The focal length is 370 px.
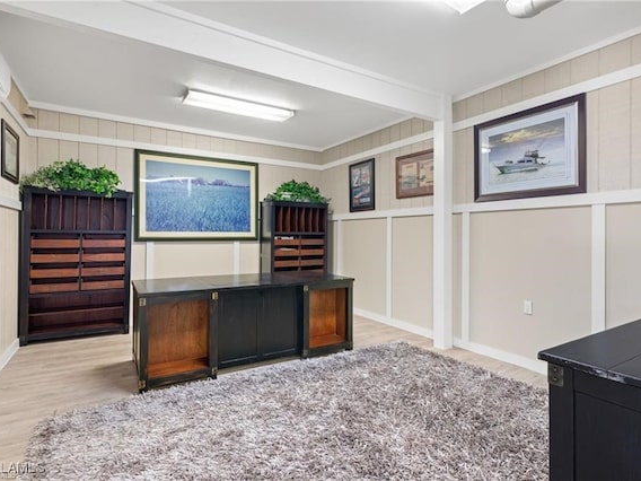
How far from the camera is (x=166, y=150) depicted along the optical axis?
4851 millimetres

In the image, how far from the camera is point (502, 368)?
315 centimetres

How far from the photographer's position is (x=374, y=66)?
3176 mm

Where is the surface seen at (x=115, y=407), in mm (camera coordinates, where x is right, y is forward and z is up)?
(-1314, 2396, -1069)

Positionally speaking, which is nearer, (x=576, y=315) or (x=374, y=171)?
(x=576, y=315)

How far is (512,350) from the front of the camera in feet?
10.8

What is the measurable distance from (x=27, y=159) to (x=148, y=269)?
1713 millimetres

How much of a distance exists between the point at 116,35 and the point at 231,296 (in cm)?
194

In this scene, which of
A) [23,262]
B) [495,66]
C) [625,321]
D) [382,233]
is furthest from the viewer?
[382,233]

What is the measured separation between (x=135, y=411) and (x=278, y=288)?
4.56 feet

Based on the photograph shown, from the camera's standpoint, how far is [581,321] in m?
2.80

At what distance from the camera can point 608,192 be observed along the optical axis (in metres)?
2.66

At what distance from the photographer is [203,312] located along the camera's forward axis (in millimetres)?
3014

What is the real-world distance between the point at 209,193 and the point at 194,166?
40 centimetres

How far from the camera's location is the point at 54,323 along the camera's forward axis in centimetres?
416

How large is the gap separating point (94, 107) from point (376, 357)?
410cm

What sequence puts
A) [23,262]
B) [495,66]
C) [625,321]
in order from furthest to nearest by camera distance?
1. [23,262]
2. [495,66]
3. [625,321]

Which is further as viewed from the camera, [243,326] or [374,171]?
[374,171]

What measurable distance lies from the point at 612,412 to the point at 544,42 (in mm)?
2830

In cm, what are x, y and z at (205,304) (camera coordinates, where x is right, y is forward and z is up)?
(-92, 300, -52)

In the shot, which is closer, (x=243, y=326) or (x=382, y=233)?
(x=243, y=326)

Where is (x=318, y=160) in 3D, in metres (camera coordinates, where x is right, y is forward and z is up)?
(-0.03, 6.10, 1.31)

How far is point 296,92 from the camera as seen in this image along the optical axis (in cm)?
371
